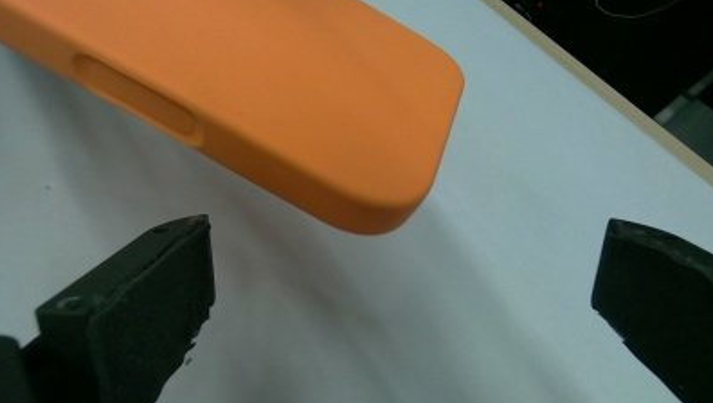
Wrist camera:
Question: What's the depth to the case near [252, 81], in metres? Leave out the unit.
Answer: 0.072

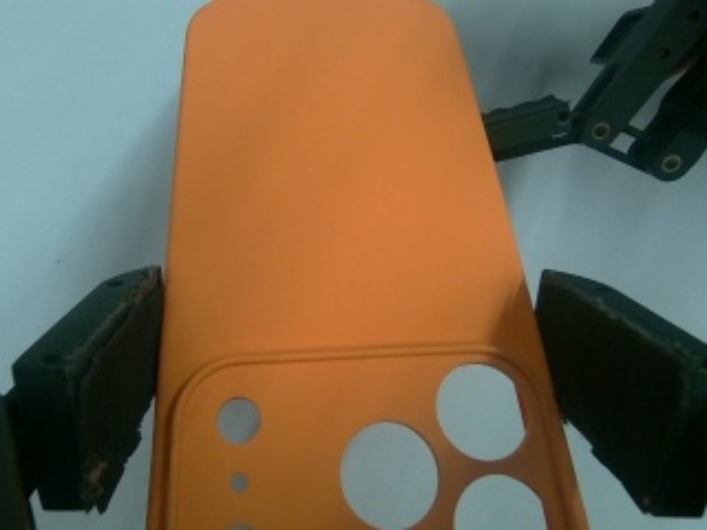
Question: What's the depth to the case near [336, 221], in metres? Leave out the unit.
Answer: 0.095

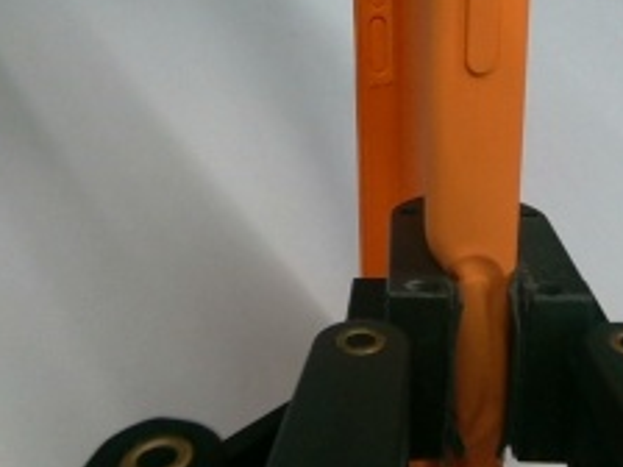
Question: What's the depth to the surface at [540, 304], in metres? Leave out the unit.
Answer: 0.070

